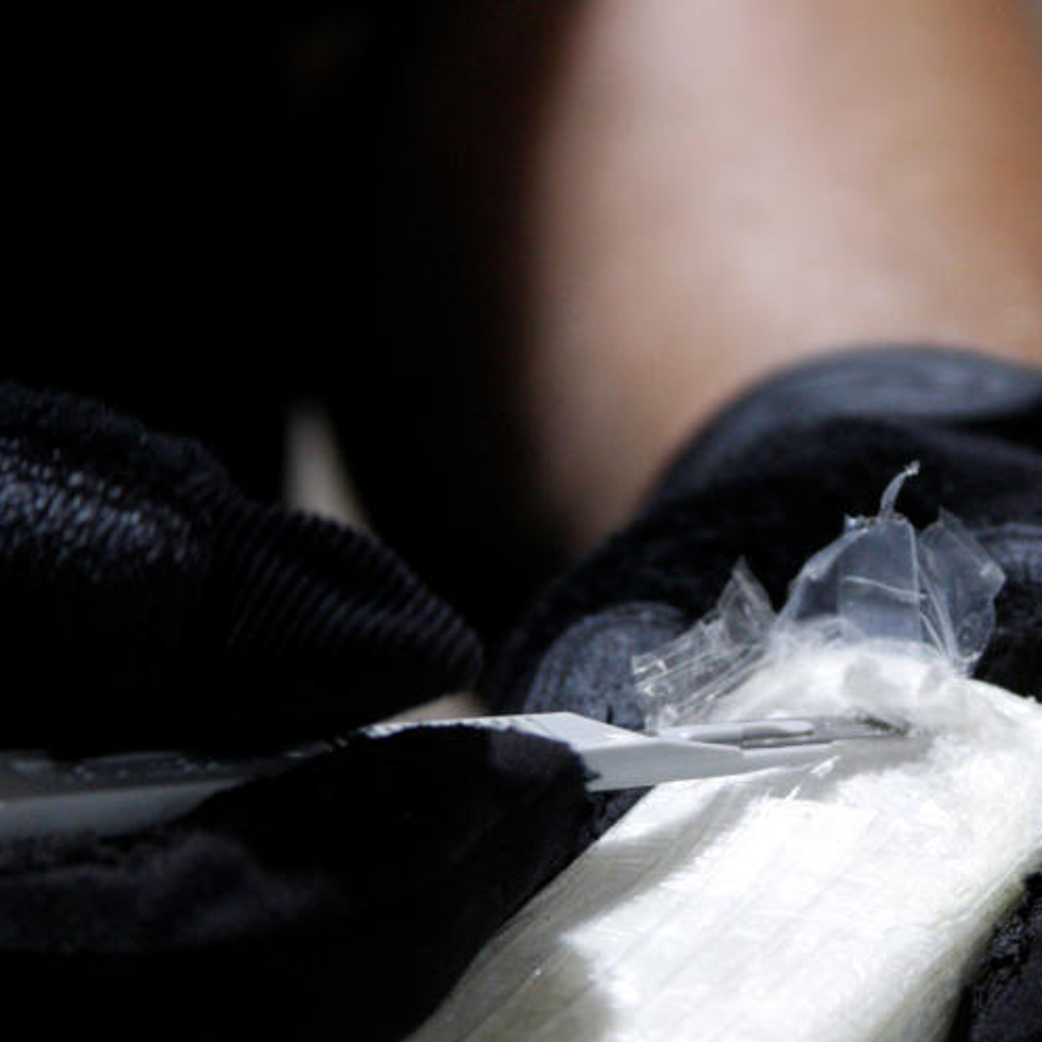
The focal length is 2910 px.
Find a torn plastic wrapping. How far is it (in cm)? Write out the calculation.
Location: (835, 614)
Endpoints: (637, 681), (990, 559)
Apparent span = sqrt((990 - 637)**2 + (681 - 559)**2) = 373 px
Physical span ~ 5.2 cm
Depth = focal length * physical span / apparent span = 2910 * 5.2 / 373 = 40.6 cm
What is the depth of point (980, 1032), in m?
0.365
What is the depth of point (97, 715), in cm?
33.3
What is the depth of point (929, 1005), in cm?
36.2
